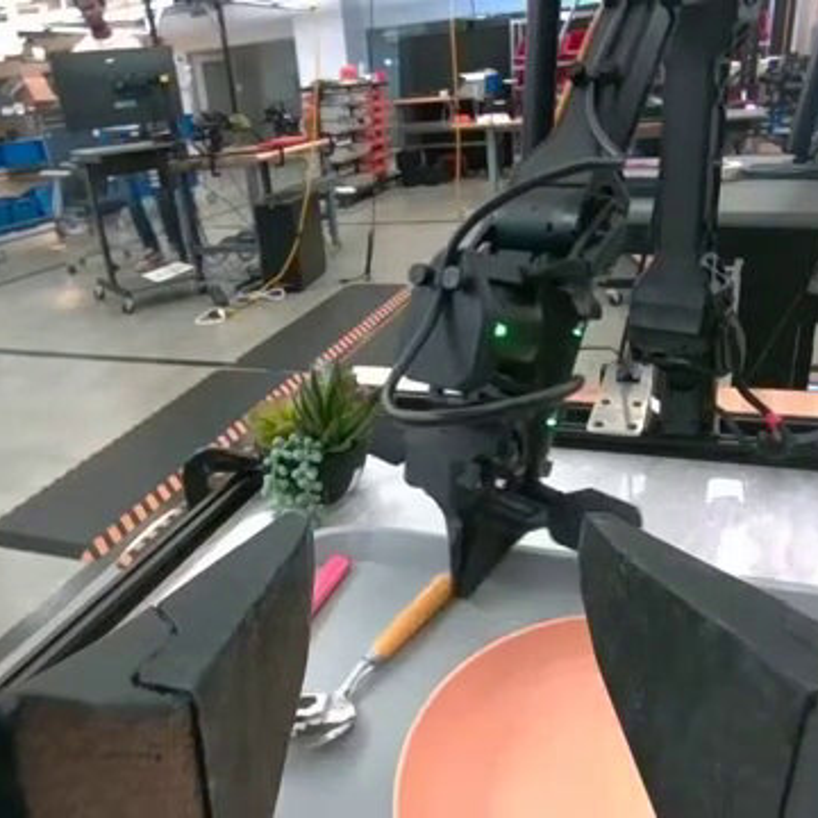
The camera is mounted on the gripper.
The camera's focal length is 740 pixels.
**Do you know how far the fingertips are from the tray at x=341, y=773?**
379 mm.

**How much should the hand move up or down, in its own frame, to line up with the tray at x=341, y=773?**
292 mm down.

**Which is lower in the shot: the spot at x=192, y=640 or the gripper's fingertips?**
The spot at x=192, y=640.

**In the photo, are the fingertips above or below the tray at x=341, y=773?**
Above.

